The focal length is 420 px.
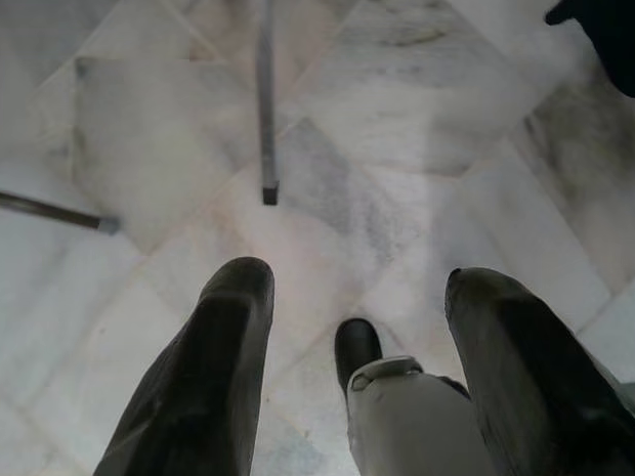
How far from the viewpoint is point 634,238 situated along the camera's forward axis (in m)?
0.67

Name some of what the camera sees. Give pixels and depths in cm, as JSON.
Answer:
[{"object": "marble floor", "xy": [403, 128], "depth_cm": 68.0}]

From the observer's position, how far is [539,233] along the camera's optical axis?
0.67 m

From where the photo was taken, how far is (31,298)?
63.5 cm

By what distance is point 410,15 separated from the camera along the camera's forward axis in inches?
27.70

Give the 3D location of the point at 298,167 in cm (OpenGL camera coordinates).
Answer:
(-3.0, 11.2, -66.6)

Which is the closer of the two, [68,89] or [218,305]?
[218,305]

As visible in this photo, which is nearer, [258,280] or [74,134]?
[258,280]

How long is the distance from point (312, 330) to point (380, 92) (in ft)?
1.32

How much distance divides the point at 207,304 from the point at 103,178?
0.67 m

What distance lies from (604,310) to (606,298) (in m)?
0.02

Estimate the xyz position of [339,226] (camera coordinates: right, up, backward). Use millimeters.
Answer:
(35, 17, -658)

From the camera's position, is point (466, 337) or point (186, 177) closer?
point (466, 337)

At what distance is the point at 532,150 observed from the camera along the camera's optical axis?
68.4 cm

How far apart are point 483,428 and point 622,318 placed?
73.8 cm

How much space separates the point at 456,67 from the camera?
2.287 feet

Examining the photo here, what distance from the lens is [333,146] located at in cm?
67.2

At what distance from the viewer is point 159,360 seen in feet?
0.23
